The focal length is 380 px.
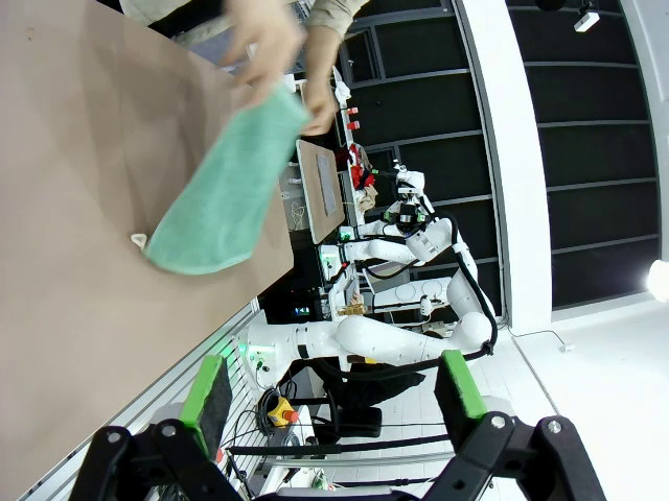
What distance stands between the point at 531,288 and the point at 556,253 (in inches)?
24.16

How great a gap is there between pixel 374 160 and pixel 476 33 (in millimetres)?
2202

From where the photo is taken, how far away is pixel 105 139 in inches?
17.63

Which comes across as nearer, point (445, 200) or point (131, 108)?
point (131, 108)

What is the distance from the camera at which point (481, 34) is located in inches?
157.35

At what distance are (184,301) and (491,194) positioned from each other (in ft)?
15.810

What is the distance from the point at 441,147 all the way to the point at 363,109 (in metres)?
1.151

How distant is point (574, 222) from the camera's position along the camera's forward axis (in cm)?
443.7

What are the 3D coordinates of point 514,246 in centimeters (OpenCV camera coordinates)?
(236.8, -13.7, 455.9)

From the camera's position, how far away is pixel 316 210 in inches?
86.42

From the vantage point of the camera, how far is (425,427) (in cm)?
358.0

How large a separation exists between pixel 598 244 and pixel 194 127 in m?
5.471

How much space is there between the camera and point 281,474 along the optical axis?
105.6cm

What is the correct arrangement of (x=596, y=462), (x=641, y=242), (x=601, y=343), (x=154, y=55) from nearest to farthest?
1. (x=154, y=55)
2. (x=596, y=462)
3. (x=601, y=343)
4. (x=641, y=242)

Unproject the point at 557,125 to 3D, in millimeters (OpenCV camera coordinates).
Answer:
(2953, -1733, 4171)

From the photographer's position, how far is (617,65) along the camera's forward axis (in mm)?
3746

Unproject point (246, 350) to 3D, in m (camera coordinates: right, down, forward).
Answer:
(-0.257, 0.275, 1.079)

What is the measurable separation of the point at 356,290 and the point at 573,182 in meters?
3.635

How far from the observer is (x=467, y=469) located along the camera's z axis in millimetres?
79

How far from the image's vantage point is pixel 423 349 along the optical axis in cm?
101.8

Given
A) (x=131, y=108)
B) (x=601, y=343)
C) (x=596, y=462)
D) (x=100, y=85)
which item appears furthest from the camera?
(x=601, y=343)

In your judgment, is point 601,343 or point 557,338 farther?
point 557,338

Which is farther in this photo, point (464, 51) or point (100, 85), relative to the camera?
point (464, 51)
